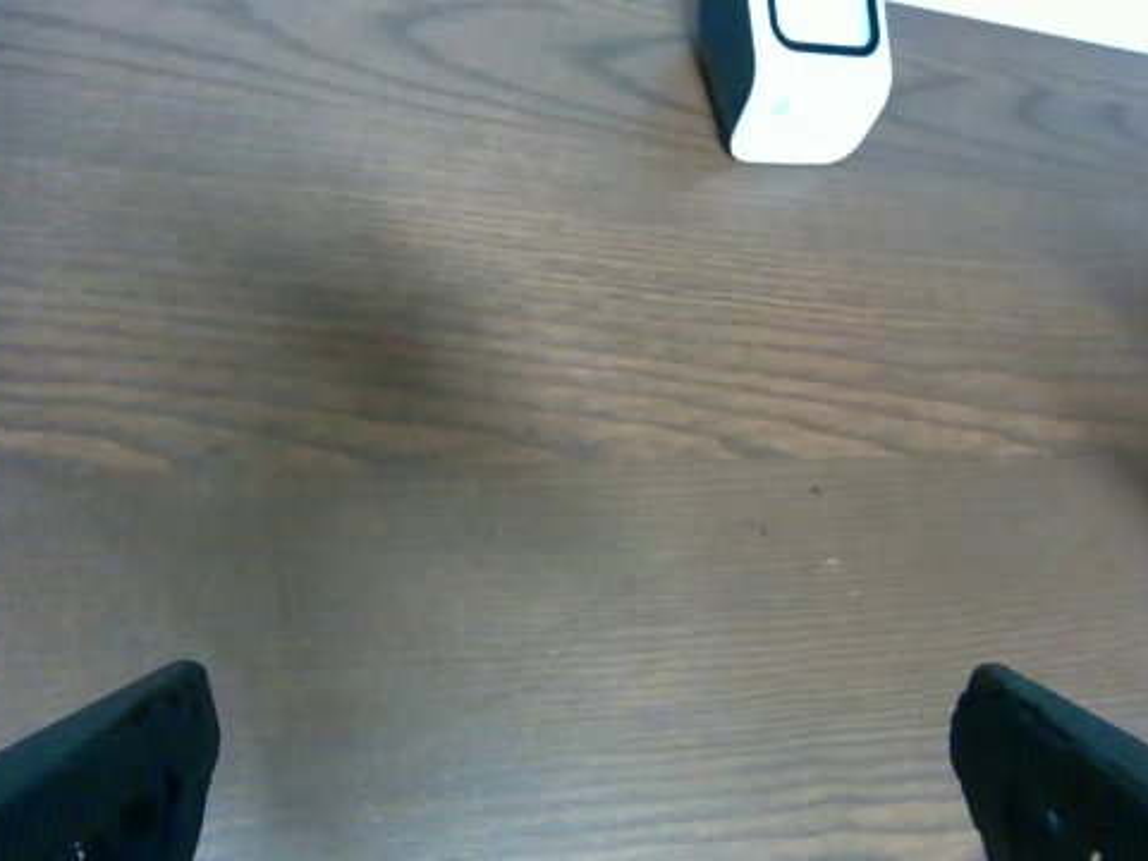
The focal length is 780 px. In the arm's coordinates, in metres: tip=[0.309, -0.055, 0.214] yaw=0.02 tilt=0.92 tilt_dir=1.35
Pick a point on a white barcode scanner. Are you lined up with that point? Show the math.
White barcode scanner: pixel (795, 51)
Going straight down, the gripper lands at: (404, 756)
Error right in the picture ≈ 0.160 m
Error up in the picture ≈ 0.341 m
Picture right, in the arm's axes = (cos(yaw), sin(yaw)) = (cos(0.02), sin(0.02)) = (1.000, 0.020)
Picture up, in the arm's axes = (-sin(yaw), cos(yaw)) = (-0.020, 1.000)
Move = error right × picture right + error up × picture up = 0.160 × (1.000, 0.020) + 0.341 × (-0.020, 1.000) = (0.153, 0.344) m
New position = tip + move = (0.309, -0.055) + (0.153, 0.344) = (0.462, 0.289) m
Length of the move = √(0.153² + 0.344²) = 0.376 m
Lined up (within 0.02 m)? 0.376 ≥ 0.02, so no
